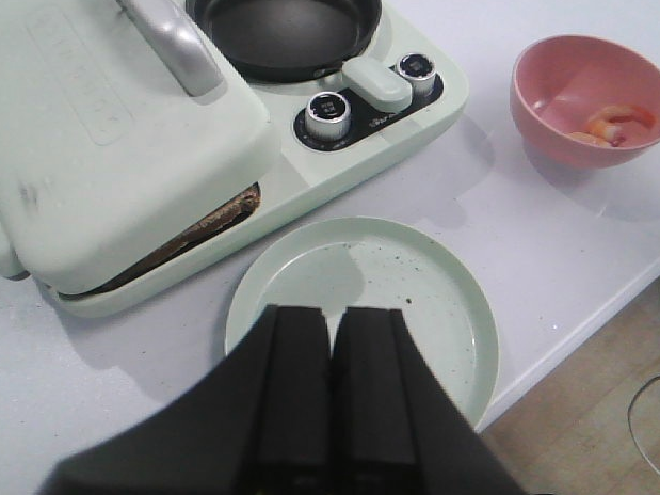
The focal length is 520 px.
Q1. Please tell me the depth of the spot at pixel (557, 198) as seen from the camera.
A1. 44.6 centimetres

Q2. What's the straight distance from the spot at pixel (278, 173) over to the spot at pixel (557, 198)?
A2. 24.1 centimetres

Q3. The spot at pixel (494, 266) vs the spot at pixel (154, 479): is the first one farther from the camera? True or false?
A3. True

Q4. Is the spot at pixel (338, 92) out past 20 centimetres from the camera? True or false?
A4. True

Q5. Please determine how far apart the spot at pixel (338, 92) and the spot at pixel (154, 479) are.
A5. 37.2 centimetres

Q6. How far away does the spot at pixel (236, 202) sit from the point where this was shot?
A6. 33.5 centimetres

Q7. How far from the camera would you say the spot at pixel (278, 173) is?
A7. 37.3 centimetres

